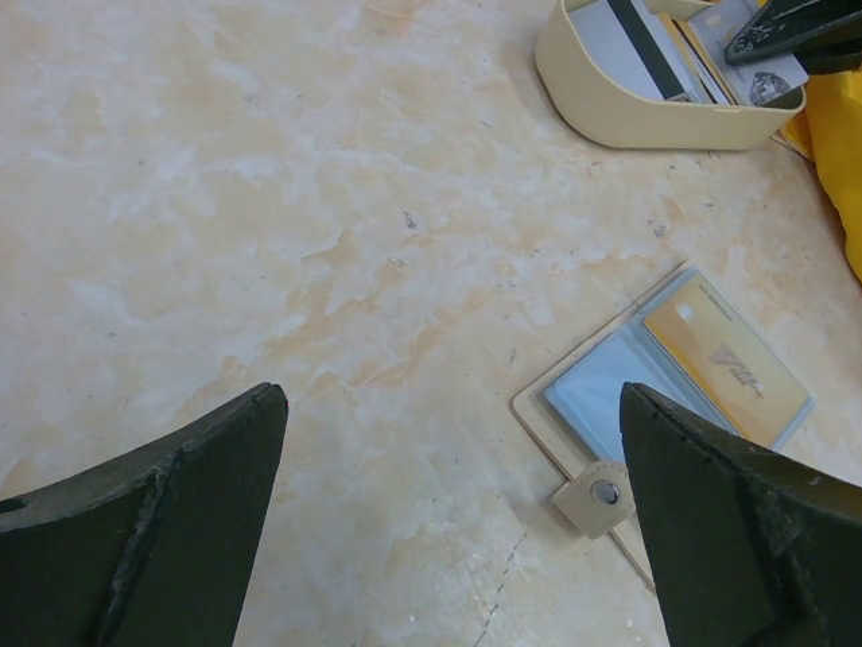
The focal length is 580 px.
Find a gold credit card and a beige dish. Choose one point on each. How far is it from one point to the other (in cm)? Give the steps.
Gold credit card: pixel (715, 347), depth ≈ 29.6 cm
Beige dish: pixel (620, 120), depth ≈ 33.6 cm
Offset across the image ≈ 13.5 cm
Depth offset = 33.6 − 29.6 = 4.0 cm
Total distance = √(offset across the image² + depth offset²) = √(13.5² + 4.0²) = 14.1 cm
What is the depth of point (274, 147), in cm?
27.3
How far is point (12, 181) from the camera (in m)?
0.222
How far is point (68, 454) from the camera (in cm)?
18.8
